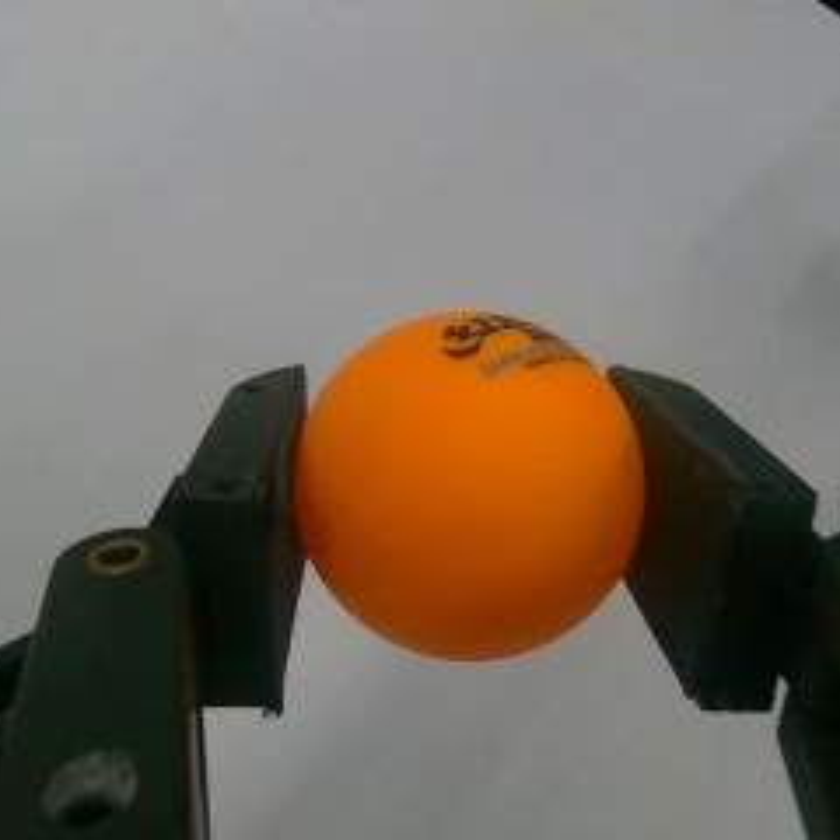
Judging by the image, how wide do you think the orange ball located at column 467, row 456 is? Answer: Roughly 0.040 meters
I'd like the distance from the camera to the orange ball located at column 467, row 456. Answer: Roughly 0.079 meters
